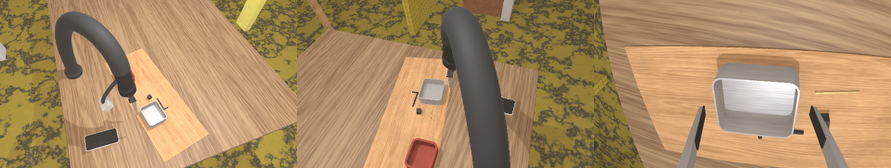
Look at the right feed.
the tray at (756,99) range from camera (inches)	11
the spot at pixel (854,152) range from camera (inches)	13
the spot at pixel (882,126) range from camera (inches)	11
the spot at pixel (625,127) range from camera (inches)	68
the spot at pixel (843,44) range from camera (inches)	9
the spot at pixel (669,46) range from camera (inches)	11
